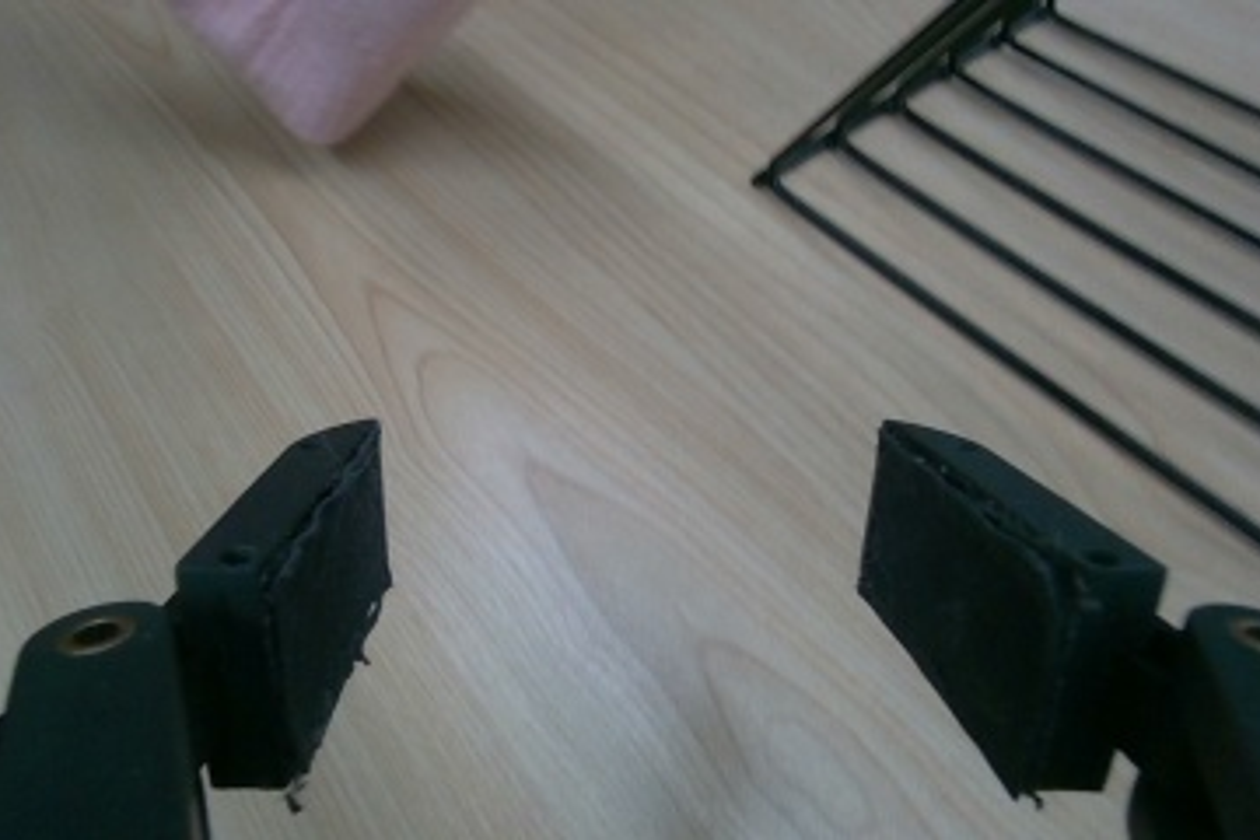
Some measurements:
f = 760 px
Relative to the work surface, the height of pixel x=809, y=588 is 0.000m.
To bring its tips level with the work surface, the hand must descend 0.062m.
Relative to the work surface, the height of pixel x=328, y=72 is 0.030m.
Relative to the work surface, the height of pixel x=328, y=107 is 0.020m.
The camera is 0.160m above the work surface.
